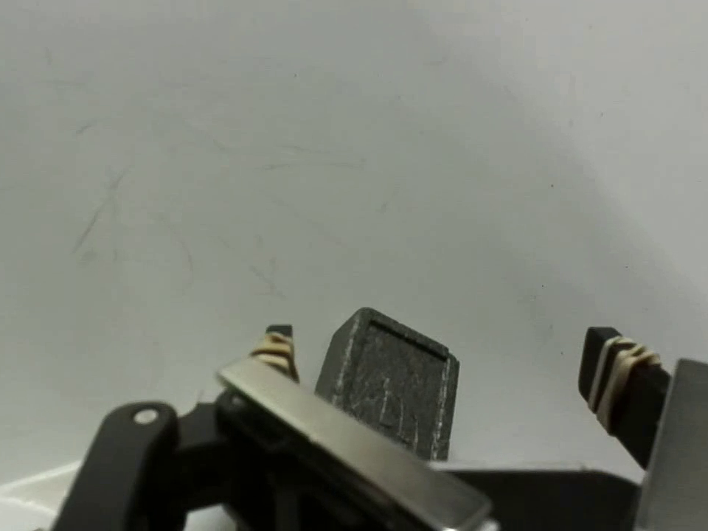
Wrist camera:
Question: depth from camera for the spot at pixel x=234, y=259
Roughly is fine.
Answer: 9 in.

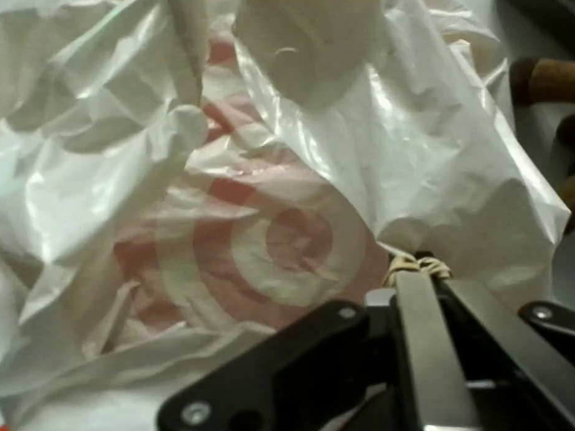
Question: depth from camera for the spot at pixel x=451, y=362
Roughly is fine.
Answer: 3 in.

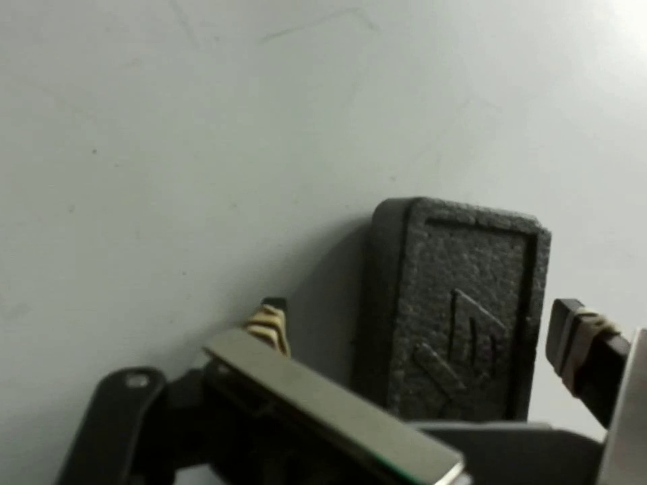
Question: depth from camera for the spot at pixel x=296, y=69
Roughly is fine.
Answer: 7 in.

